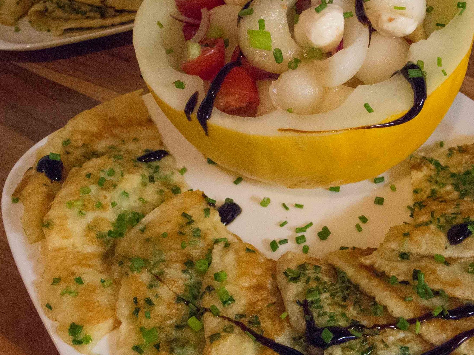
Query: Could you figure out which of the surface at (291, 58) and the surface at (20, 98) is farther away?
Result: The surface at (20, 98)
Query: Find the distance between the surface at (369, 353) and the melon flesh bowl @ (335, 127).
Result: 0.096 metres
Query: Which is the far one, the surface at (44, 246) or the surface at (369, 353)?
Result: The surface at (44, 246)
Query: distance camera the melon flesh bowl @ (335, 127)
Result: 0.329 metres
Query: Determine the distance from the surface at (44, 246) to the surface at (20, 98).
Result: 0.172 metres
